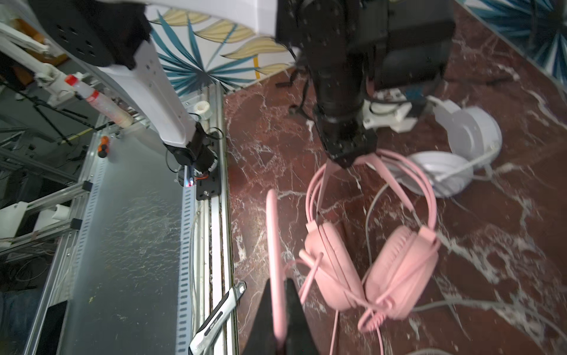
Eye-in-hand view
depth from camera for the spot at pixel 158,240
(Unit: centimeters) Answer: 51.9
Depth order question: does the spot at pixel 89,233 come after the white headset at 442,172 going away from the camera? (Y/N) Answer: Y
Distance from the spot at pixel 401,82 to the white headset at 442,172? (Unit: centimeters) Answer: 17.8
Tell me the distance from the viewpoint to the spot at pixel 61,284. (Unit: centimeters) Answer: 56.0
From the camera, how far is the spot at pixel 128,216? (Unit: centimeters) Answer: 58.5
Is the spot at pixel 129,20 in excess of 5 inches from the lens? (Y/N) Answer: Y
